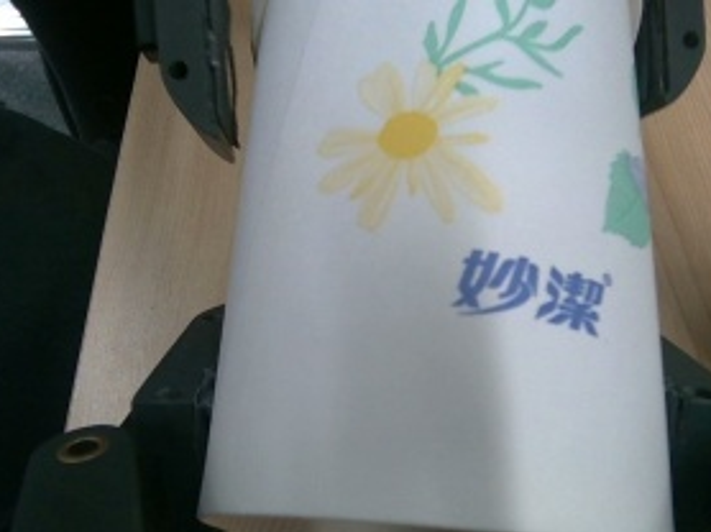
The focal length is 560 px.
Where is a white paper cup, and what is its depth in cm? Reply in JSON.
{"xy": [438, 428], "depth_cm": 5.5}
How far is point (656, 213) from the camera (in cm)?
22.9
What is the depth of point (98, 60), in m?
0.407
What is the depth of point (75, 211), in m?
0.273
